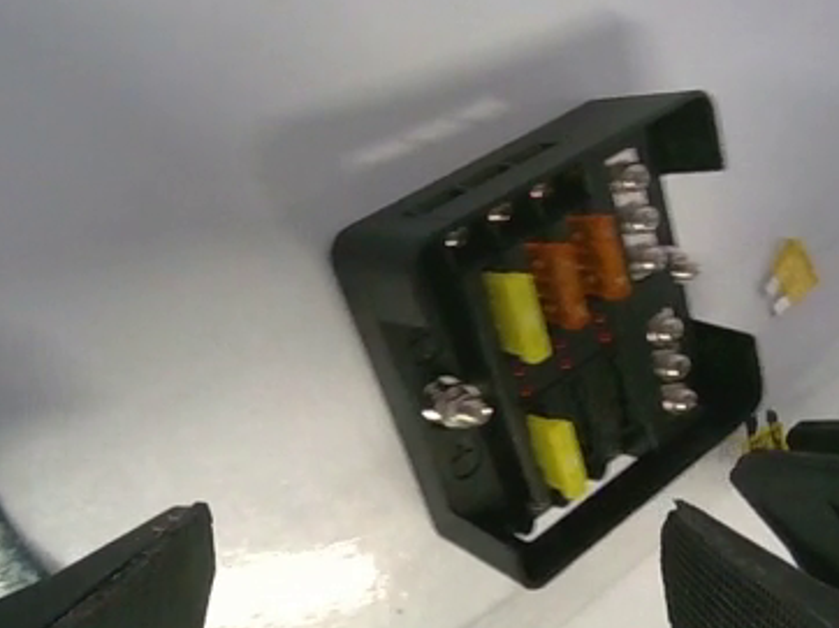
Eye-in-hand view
Question: How far does the TCP still need to travel forward to reach the level of the yellow fuse seen at x=511, y=288? Roughly is fine.
Answer: Roughly 5cm.

Question: hmm, the yellow fuse seen at x=511, y=288... left of my hand or right?
Answer: Looks like right.

